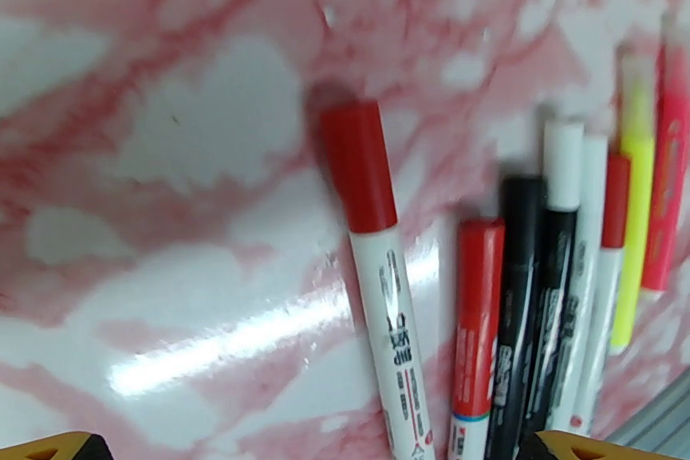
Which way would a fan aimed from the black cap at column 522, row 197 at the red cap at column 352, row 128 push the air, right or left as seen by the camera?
left

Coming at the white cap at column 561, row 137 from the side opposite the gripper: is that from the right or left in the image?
right

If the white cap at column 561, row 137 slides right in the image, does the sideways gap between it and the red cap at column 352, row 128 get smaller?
no

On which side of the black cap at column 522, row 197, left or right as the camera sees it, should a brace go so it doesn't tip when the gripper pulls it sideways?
left

